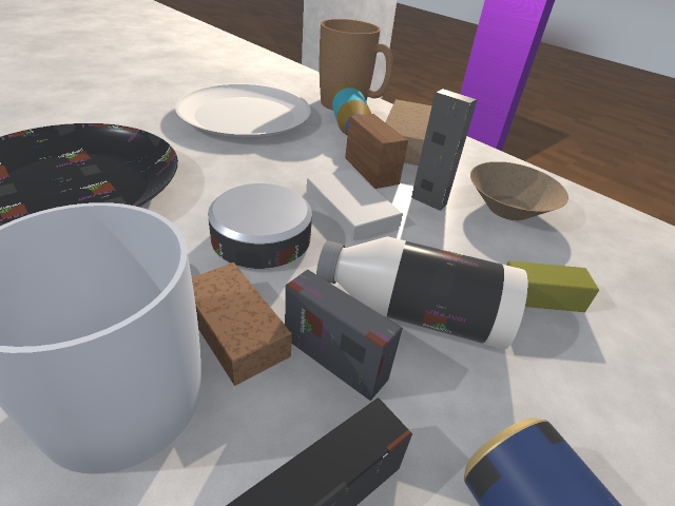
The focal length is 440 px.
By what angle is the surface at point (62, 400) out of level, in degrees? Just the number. 89
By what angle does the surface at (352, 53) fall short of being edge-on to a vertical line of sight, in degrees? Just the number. 1
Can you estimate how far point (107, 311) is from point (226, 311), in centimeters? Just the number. 7.1
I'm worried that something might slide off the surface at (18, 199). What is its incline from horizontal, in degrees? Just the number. 0
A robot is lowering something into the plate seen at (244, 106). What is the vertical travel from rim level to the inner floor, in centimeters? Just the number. 1.2
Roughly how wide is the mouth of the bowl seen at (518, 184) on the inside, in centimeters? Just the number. 9.5
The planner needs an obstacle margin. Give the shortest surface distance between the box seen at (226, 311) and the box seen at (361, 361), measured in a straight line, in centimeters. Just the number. 0.4
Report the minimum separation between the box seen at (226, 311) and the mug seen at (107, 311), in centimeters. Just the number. 1.1
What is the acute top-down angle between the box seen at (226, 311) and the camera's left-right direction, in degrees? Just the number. 53
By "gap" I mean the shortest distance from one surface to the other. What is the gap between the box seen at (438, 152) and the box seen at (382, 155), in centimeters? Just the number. 2.3
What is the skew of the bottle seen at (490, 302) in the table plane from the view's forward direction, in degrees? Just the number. 78
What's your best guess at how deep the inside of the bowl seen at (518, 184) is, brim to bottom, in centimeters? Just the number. 2.7
